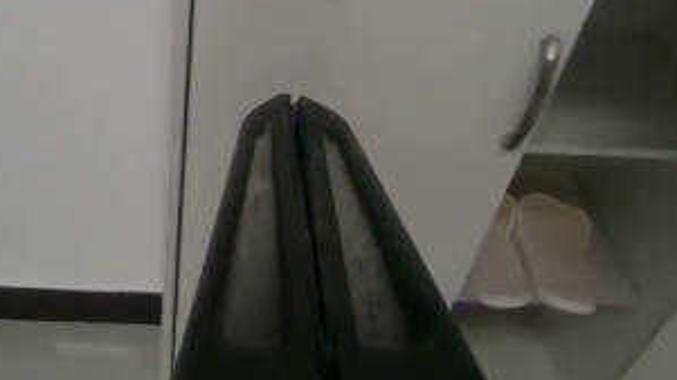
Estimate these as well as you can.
Query: Find the depth of pixel 457,41. Answer in a sentence.
Result: Pixel 457,41 sits about 18 inches away.
Query: Pixel 102,46 — depth? Answer in a sentence.
Result: The depth is 29 inches.
Query: what is distance of pixel 21,50 to the camera
Tell me briefly.
Result: 28 inches.
Query: Pixel 381,122 and pixel 520,315: which one is nearer to the camera? Answer in a sentence.
Result: That would be pixel 381,122.
